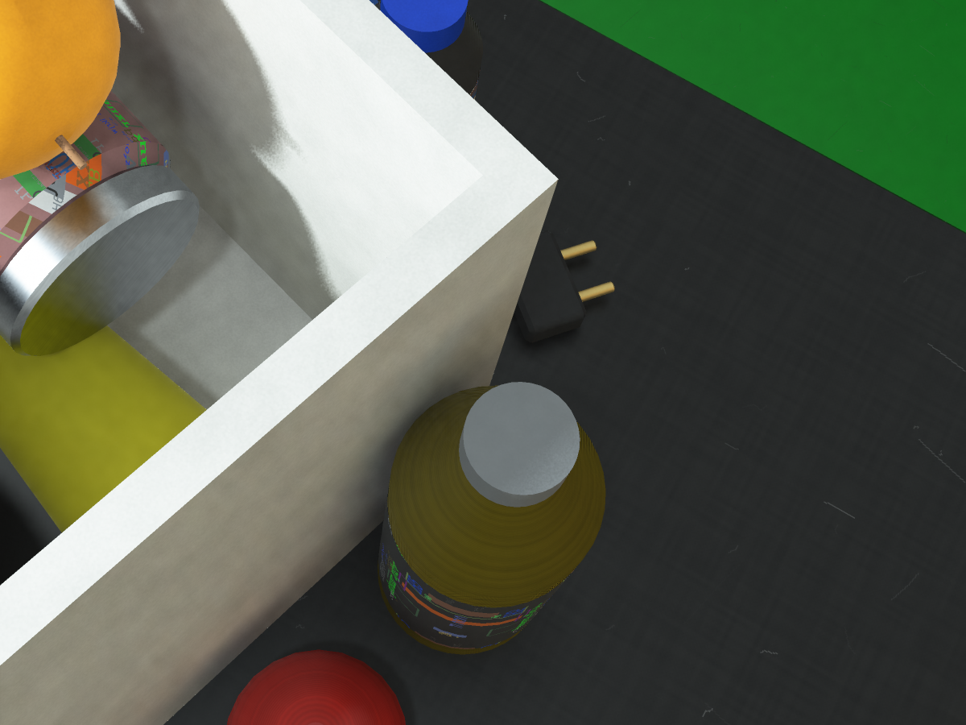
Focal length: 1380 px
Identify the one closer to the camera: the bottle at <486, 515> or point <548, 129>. The bottle at <486, 515>.
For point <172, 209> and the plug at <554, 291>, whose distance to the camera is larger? The plug at <554, 291>.
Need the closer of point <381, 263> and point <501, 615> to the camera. Point <381, 263>.
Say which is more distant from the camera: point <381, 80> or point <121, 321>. Point <121, 321>.
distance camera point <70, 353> Approx. 457 millimeters.
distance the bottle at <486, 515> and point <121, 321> Approx. 222 millimeters.
